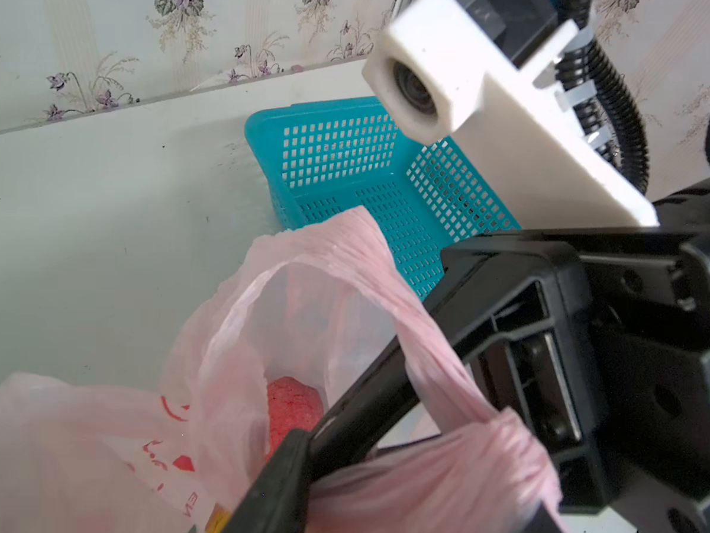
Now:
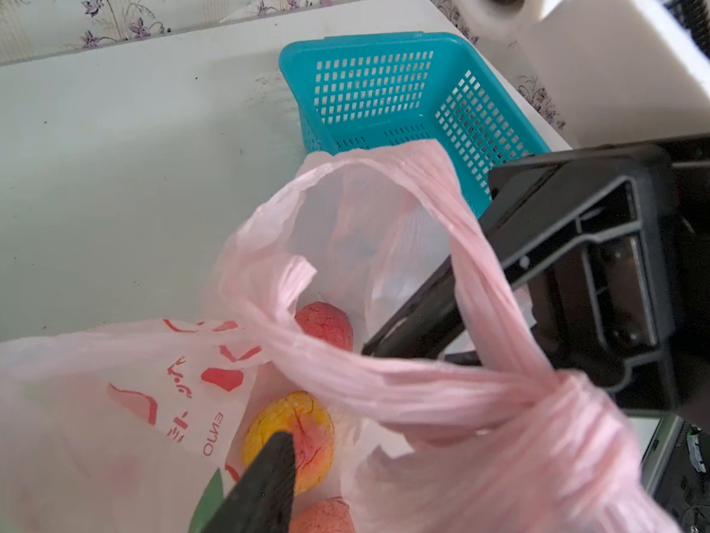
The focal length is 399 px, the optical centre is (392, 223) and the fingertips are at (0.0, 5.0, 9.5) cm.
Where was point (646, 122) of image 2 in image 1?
[568, 211]
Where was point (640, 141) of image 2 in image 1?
[563, 230]
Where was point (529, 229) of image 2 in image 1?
[460, 318]
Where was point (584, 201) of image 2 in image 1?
[499, 299]
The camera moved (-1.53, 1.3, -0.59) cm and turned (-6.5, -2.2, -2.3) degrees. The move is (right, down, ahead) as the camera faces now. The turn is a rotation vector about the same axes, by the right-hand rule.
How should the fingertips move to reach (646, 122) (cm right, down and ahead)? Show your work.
Same point in image 1: (568, 211)
Lens distortion: small, but non-square pixels can throw off triangulation
Depth ≈ 11.4 cm
Right of the camera ≈ 7.3 cm
Down from the camera ≈ -2.7 cm
Offset = (right, down, depth) − fingertips = (7.3, -2.7, 11.4) − (0.0, 5.0, 9.5) = (7.3, -7.7, 1.9) cm
Between the fingers? no
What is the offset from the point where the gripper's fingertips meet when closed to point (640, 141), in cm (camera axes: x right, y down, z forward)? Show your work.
Same point in image 1: (563, 230)
Lens distortion: small, but non-square pixels can throw off triangulation
Depth ≈ 12.0 cm
Right of the camera ≈ 7.5 cm
Down from the camera ≈ -2.3 cm
Offset = (right, down, depth) − fingertips = (7.5, -2.3, 12.0) − (0.0, 5.0, 9.5) = (7.5, -7.3, 2.5) cm
Between the fingers? no
